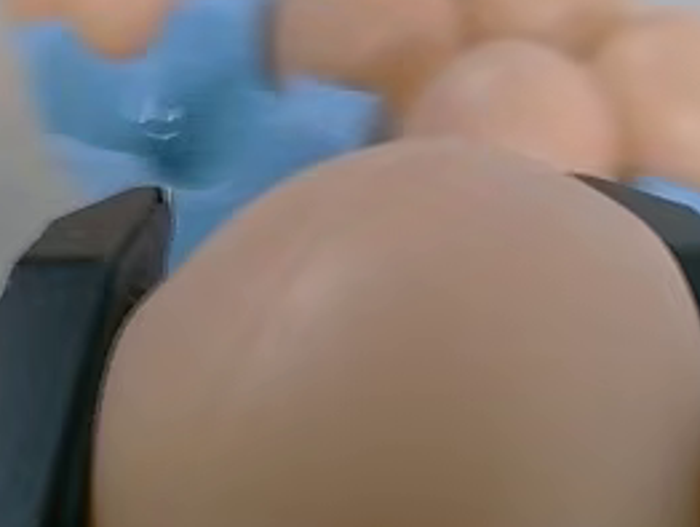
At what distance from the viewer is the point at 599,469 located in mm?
61

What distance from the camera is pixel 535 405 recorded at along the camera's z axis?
0.061 metres

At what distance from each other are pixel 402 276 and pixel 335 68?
0.156 meters

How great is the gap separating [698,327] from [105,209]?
4.6cm

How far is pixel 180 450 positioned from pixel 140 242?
2.5 cm

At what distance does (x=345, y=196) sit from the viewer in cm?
6.8

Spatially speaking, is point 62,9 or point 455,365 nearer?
point 455,365

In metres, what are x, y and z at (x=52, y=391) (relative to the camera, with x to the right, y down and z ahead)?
(-0.018, 0.008, 0.065)

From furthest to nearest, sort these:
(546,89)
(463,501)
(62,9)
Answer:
(62,9) → (546,89) → (463,501)

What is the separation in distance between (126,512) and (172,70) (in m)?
0.173

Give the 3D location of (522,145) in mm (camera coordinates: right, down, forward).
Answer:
(31, -21, 190)

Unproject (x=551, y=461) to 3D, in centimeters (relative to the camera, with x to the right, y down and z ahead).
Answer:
(1.1, 1.1, 6.0)

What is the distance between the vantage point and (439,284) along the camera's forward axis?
0.063 m

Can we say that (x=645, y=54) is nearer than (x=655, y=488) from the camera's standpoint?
No

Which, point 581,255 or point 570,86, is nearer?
point 581,255

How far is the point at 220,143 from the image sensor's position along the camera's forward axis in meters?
0.214

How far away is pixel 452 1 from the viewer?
0.750ft

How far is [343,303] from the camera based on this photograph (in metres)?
0.062

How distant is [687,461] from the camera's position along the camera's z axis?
64 millimetres

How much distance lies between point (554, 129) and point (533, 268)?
0.132 metres

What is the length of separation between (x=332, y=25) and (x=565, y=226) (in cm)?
15.8

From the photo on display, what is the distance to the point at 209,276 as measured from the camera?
67 mm

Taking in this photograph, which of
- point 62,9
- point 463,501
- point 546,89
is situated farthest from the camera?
point 62,9
